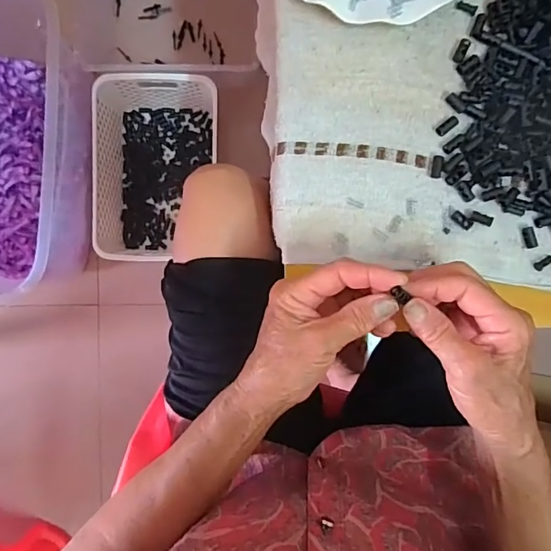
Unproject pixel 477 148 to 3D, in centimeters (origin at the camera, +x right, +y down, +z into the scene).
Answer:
(17.1, -10.7, 39.2)

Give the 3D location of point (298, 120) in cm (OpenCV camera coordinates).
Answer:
(1.9, -13.2, 39.4)

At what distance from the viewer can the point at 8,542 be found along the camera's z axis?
0.863 meters

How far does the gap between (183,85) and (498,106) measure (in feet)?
1.832

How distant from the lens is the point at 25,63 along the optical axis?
2.789 ft

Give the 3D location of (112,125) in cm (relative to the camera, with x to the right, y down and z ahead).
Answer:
(-29.6, -27.2, 84.2)

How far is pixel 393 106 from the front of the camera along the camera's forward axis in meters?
0.399

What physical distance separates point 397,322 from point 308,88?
21.3 centimetres

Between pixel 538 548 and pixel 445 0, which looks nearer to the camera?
pixel 538 548

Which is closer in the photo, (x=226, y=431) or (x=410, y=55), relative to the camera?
(x=226, y=431)

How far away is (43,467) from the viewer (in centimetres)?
89.8

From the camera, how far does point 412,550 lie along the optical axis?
32.7 cm

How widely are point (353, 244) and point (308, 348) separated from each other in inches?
4.83

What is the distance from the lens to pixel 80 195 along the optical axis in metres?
0.823

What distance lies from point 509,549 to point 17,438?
0.870m

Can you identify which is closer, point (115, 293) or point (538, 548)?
point (538, 548)

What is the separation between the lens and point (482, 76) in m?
0.391

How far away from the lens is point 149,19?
87.0 centimetres

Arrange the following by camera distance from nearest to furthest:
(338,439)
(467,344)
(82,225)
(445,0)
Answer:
1. (467,344)
2. (445,0)
3. (338,439)
4. (82,225)

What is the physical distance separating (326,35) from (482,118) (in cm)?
15.0

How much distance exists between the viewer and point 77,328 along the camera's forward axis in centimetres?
90.2

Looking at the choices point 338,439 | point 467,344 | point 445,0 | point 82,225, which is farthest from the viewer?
point 82,225

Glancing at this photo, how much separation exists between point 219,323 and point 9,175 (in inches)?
21.74
